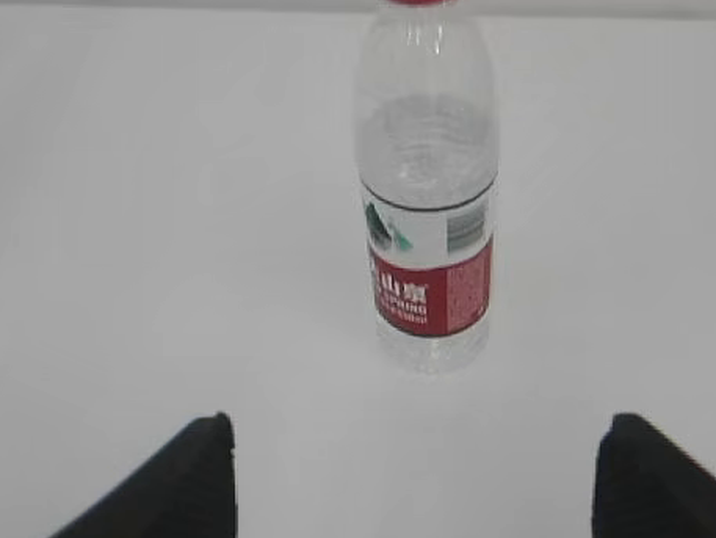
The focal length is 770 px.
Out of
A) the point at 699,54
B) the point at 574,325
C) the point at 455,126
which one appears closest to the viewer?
the point at 455,126

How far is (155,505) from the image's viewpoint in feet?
0.296

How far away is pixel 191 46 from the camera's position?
0.651m

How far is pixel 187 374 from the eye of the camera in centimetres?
43.2

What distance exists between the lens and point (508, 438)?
384 millimetres

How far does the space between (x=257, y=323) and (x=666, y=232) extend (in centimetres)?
25.6

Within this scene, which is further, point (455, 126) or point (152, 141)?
point (152, 141)

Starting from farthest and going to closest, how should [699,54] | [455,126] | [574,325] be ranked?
[699,54] → [574,325] → [455,126]

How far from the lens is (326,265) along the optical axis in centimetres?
47.6

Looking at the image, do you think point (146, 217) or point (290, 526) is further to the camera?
point (146, 217)

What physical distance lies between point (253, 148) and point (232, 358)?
183 millimetres

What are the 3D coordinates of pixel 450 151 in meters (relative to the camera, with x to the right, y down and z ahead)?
(0.037, -0.047, 0.308)

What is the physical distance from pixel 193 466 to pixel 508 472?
0.297 metres

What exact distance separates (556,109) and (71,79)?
380 millimetres

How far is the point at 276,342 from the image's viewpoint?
1.443ft

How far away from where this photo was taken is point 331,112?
578mm

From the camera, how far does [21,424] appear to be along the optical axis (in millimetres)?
421

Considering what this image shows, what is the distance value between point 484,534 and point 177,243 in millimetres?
267

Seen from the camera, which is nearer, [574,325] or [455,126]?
[455,126]

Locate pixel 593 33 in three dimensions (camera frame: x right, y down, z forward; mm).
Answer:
(190, -190, 615)

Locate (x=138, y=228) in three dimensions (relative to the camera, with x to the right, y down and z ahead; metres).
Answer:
(-0.142, -0.026, 0.514)

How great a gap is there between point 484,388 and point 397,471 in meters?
0.066

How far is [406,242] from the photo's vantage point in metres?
0.346
